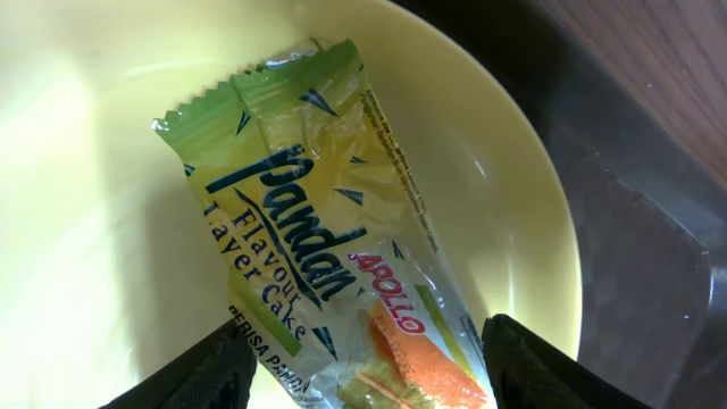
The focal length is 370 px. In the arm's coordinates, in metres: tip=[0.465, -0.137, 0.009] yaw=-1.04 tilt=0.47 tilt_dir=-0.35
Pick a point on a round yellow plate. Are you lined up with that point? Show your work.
Round yellow plate: at (111, 266)
Going straight down, the gripper lands at: (360, 333)
Gap right in the image ≈ -0.056 m
Gap up in the image ≈ 0.020 m
Image right, in the arm's axes = (cos(yaw), sin(yaw)) = (cos(-1.04), sin(-1.04)) = (0.506, -0.862)
Image up, in the arm's axes = (-sin(yaw), cos(yaw)) = (0.862, 0.506)
Move = gap right · image right + gap up · image up = -0.056 · (0.506, -0.862) + 0.020 · (0.862, 0.506) = (-0.011, 0.058) m
Goal = tip + move = (0.465, -0.137) + (-0.011, 0.058) = (0.454, -0.079) m
Length of the move = √((-0.011)² + 0.058²) = 0.059 m
Lined up (within 0.02 m)? 0.059 ≥ 0.02, so no
